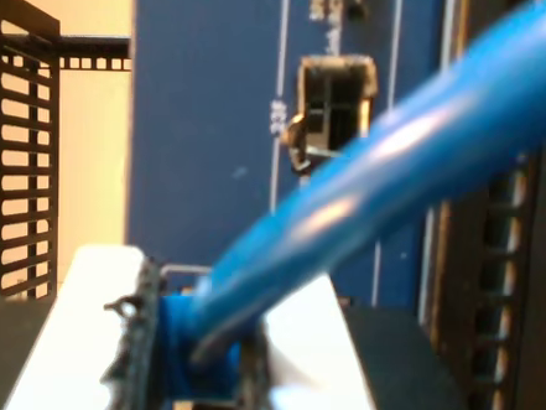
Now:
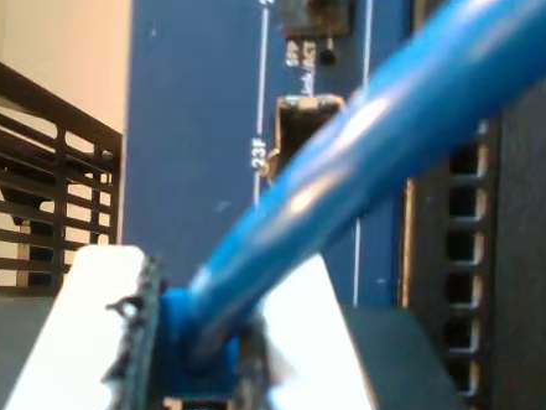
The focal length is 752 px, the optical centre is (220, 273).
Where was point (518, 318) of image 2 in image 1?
out of view
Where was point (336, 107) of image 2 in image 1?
[364, 68]
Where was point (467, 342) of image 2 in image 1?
[496, 329]
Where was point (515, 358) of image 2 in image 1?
[544, 347]
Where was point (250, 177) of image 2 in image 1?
[269, 144]
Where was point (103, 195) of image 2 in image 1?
[41, 88]
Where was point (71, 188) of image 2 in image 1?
[6, 82]
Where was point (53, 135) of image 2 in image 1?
out of view
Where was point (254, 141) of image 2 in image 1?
[274, 104]
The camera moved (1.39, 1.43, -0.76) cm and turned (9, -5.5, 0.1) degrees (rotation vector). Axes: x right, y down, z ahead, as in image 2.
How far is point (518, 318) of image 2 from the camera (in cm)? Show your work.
Match in image 1: out of view, so can't triangulate
Estimated depth ≈ 10.6 cm
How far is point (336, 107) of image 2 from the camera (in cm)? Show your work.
Match in image 1: (364, 68)
Lens distortion: small
Without the rotation = (364, 68) rotated by (-9, 5.5, -0.1) degrees = (435, 187)
Shift in x = 435 - 336 = 99 px
Pixels from centre = 435 - 220 = 215 px
Depth = (focal length × move right - pixels from centre × move ahead) / shift = (752 × 1.39 - 215 × (-0.76)) / 99 = (1045.28 - (-163.4)) / 99 = 1208.68 / 99 = 12.2 cm
